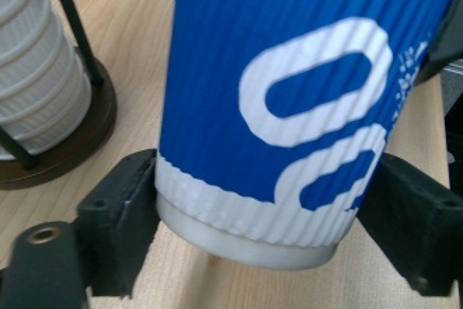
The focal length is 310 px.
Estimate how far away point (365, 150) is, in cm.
6.5
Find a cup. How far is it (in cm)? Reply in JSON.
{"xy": [296, 56], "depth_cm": 5.4}
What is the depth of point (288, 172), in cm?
6.2
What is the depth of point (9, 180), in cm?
16.1
